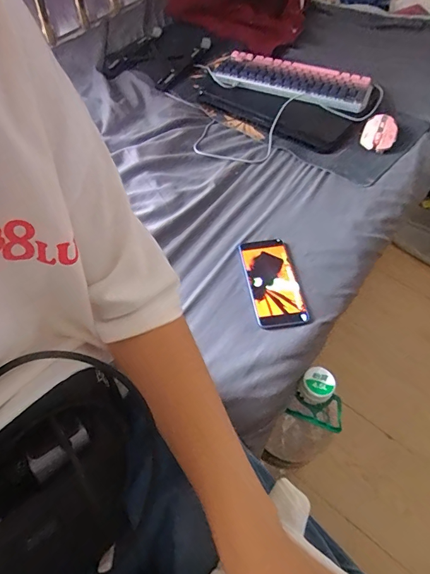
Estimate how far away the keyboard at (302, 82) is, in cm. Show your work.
Edge pixels: (214, 66), (369, 99)
Real size parallel to the image plane ≈ 38.7 cm
Size in pixels = √((369 - 214)² + (99 - 66)²) = 158 px
Focal length ≈ 380 px
Depth = focal length × real size / size in pixels = 380 × 38.7 / 158 = 93.1 cm
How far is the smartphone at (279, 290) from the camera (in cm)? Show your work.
Edge pixels: (262, 240), (286, 328)
Real size parallel to the image plane ≈ 15.0 cm
Size in pixels = √((286 - 262)² + (328 - 240)²) = 91 px
Depth = focal length × real size / size in pixels = 380 × 15.0 / 91 = 62.6 cm
